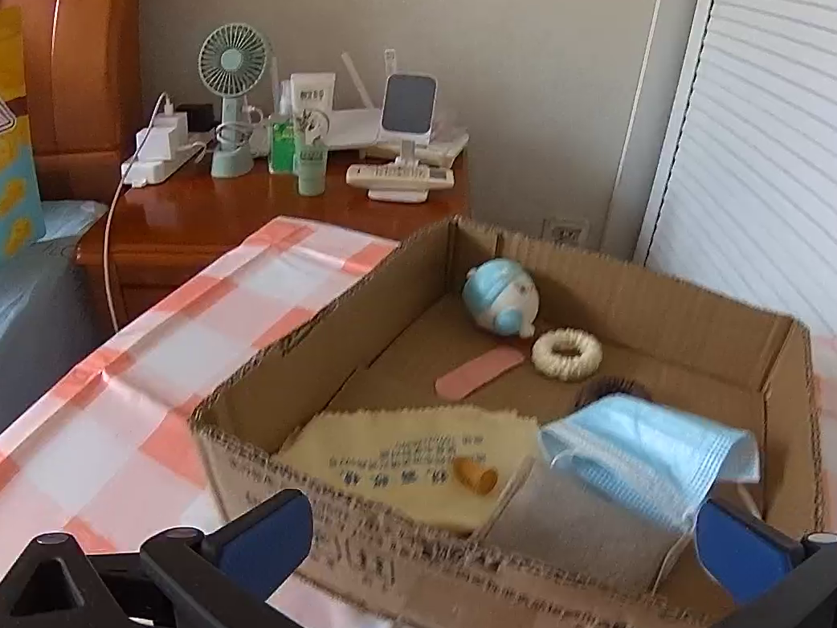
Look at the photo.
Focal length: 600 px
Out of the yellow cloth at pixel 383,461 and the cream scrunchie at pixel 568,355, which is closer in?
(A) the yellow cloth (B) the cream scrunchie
A
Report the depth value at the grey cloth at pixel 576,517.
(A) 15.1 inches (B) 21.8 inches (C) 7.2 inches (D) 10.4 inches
D
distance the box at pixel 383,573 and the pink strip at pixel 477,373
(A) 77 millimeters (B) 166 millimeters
B
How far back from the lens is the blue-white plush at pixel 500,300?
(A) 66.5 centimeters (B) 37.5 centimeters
B
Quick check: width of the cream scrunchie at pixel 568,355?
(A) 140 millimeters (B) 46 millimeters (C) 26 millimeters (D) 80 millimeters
B
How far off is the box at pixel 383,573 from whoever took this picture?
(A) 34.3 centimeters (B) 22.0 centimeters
B
